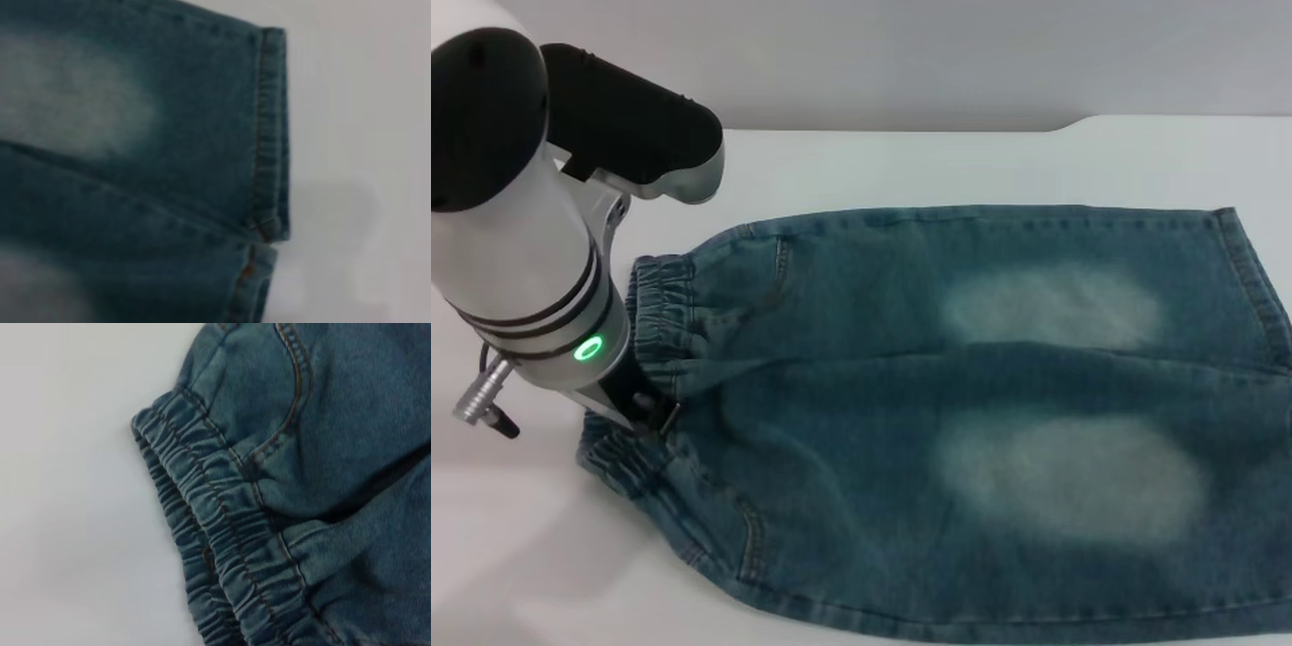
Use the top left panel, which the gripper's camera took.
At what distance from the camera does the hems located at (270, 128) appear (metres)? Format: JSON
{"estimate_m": 0.31}
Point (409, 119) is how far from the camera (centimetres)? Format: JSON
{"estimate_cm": 35}
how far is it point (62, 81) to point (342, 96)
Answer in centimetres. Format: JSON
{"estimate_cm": 20}
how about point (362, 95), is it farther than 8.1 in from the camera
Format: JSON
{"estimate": true}
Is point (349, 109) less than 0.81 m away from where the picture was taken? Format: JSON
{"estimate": true}
